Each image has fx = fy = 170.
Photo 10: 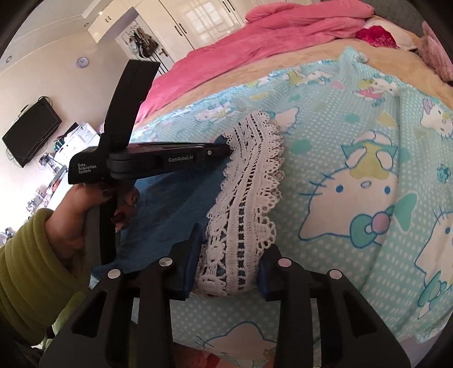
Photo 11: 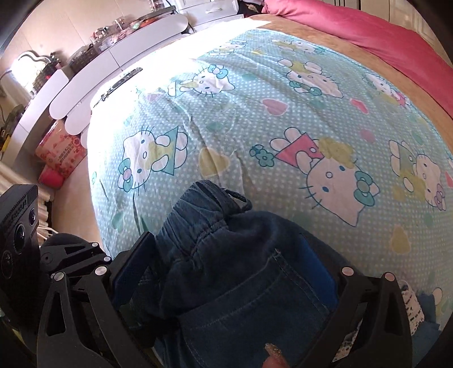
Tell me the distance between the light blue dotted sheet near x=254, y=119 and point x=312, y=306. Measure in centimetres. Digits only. 19.6
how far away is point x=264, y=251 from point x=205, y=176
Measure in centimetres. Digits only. 10.1
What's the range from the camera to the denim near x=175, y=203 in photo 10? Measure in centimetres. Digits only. 18.7
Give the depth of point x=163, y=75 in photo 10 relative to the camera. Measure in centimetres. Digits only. 82.2
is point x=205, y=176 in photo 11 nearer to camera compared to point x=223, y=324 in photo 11 No
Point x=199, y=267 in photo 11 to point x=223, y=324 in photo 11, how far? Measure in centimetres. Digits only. 4.1
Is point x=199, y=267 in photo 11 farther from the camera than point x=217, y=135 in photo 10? No
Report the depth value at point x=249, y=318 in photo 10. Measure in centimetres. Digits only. 9.6
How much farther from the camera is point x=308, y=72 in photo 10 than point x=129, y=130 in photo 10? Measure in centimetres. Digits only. 15.7
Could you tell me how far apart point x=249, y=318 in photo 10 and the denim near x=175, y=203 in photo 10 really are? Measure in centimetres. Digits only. 13.7
